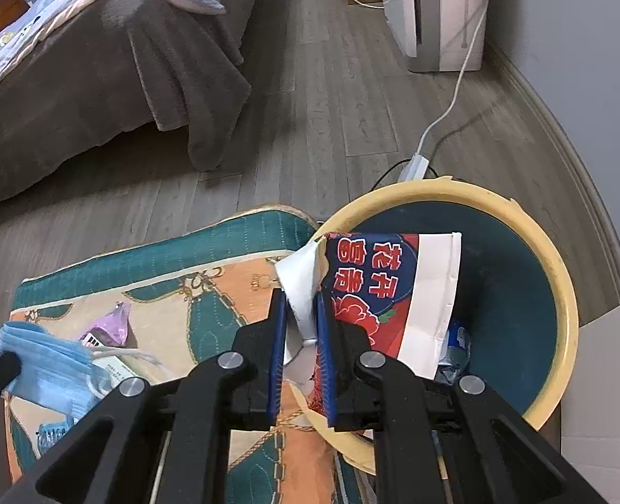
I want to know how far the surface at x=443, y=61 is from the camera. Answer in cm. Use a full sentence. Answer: Measured from the camera, the surface at x=443, y=61 is 72.0 cm away.
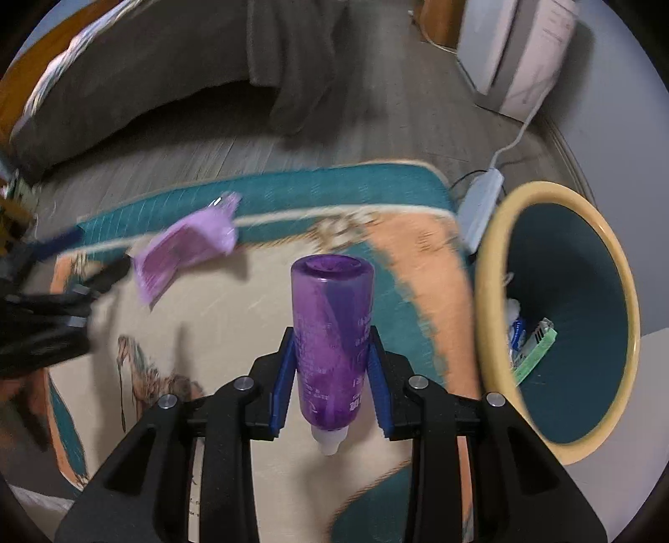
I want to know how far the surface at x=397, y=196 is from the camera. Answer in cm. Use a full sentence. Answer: Measured from the camera, the surface at x=397, y=196 is 19.8 cm away.
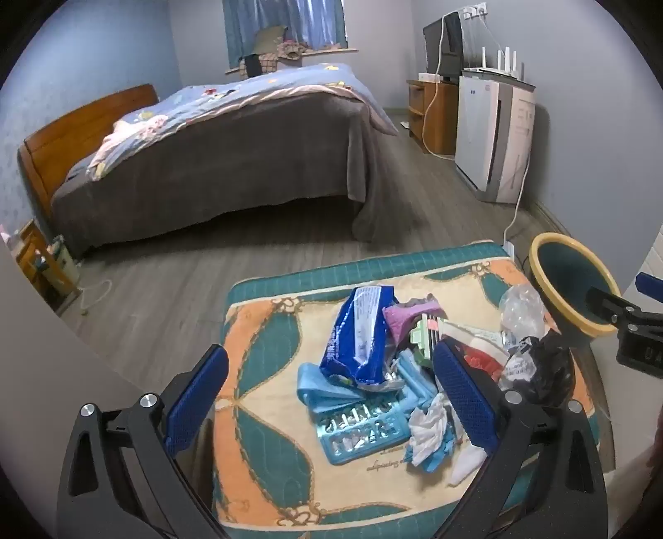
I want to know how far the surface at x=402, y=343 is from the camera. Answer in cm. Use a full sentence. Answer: Measured from the camera, the surface at x=402, y=343 is 29.1 cm away.
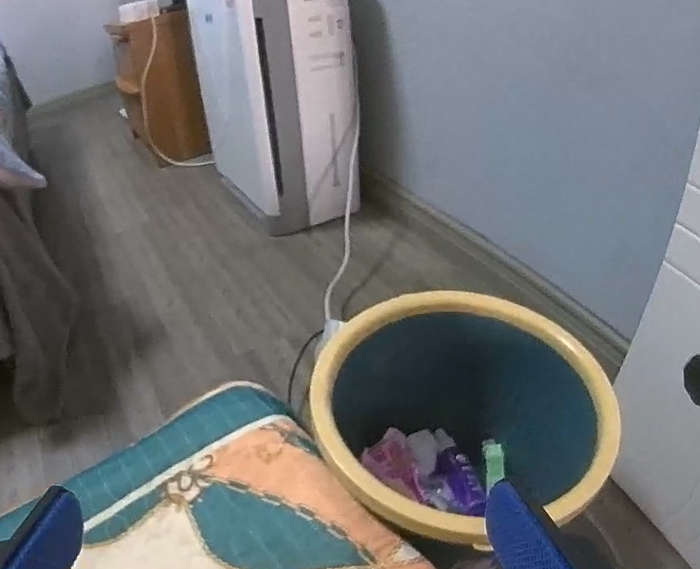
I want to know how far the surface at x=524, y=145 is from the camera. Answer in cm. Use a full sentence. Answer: Measured from the camera, the surface at x=524, y=145 is 78.3 cm away.
